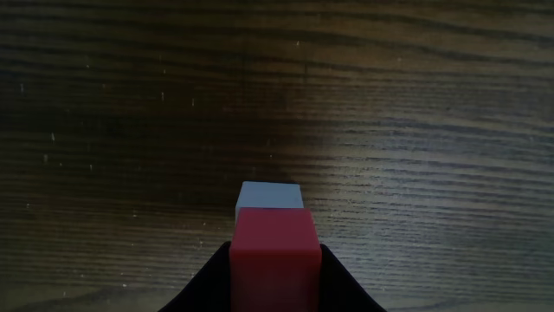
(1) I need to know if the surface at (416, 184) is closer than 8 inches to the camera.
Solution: Yep
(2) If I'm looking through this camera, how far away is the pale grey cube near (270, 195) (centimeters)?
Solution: Roughly 11.5 centimeters
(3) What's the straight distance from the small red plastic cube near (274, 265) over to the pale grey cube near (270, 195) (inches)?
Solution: Roughly 1.6 inches
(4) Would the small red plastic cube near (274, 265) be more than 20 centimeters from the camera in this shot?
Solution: Nope
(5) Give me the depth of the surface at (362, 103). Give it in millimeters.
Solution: Roughly 118 millimeters
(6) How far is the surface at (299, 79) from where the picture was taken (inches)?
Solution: Roughly 4.6 inches
